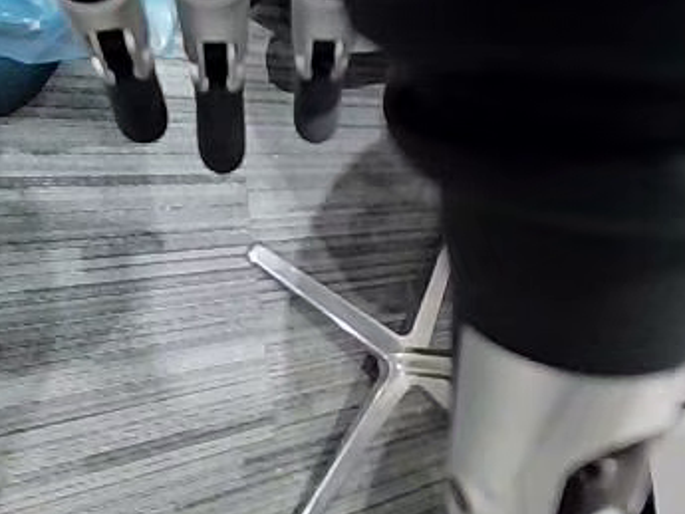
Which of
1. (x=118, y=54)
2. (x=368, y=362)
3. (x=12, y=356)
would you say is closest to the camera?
(x=118, y=54)

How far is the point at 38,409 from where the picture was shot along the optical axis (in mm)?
524

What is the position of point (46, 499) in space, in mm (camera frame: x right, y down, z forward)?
(-273, 223, 522)

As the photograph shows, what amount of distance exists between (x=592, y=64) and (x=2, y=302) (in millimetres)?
573

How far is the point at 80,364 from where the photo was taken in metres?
0.551

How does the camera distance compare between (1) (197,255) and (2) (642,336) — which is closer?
(2) (642,336)

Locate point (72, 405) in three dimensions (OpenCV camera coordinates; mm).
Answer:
(-257, 141, 542)

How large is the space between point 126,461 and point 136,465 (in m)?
0.011

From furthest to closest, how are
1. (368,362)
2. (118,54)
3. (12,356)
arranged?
1. (368,362)
2. (12,356)
3. (118,54)

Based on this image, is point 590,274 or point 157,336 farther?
point 157,336

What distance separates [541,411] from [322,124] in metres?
0.134

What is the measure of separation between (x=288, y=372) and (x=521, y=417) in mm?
635

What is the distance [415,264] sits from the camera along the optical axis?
809 millimetres

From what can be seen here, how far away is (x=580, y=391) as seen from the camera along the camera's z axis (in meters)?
0.063

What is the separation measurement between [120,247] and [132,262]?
20mm

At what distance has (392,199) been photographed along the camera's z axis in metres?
0.797

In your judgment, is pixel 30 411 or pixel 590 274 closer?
pixel 590 274

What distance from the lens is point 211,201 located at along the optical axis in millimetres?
650

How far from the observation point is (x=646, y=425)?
6.6 cm

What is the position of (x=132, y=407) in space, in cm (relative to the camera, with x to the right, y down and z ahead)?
(-21.1, 15.1, 57.7)

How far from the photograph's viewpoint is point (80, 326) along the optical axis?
554mm

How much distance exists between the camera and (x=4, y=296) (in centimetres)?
51.5

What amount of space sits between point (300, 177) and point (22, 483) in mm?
437
